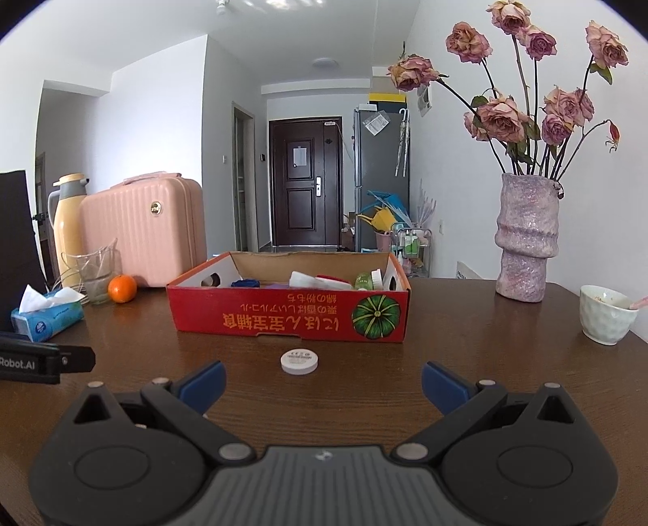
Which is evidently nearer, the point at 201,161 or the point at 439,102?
the point at 439,102

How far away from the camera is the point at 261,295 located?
1.202 ft

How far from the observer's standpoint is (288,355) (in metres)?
0.332

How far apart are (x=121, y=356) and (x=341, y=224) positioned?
4603 mm

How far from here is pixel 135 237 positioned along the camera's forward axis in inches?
21.14

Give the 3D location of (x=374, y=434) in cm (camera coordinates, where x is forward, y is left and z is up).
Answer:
(22.6, -4.0, -11.7)

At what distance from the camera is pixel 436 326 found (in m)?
0.418

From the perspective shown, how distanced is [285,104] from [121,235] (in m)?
4.596

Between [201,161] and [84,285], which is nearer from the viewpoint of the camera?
[84,285]

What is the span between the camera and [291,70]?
3337 millimetres

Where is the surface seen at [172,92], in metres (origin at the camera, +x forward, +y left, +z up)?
(2.251, 1.543, 2.022)

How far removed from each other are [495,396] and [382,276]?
50.4cm

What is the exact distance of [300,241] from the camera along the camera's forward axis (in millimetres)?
4905

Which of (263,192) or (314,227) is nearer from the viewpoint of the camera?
(263,192)

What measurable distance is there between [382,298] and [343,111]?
470.4 centimetres

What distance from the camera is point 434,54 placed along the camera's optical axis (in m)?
1.461

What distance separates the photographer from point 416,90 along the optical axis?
2168 mm

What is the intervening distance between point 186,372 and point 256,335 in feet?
0.365

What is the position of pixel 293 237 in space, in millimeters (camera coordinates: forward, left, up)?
(4891, 530, 903)

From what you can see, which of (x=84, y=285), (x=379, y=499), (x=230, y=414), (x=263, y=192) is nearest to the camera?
(x=379, y=499)

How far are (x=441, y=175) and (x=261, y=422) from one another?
189.3 centimetres

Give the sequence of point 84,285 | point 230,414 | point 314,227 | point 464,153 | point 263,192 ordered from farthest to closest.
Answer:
1. point 314,227
2. point 263,192
3. point 464,153
4. point 84,285
5. point 230,414

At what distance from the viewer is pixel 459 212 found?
4.742 ft
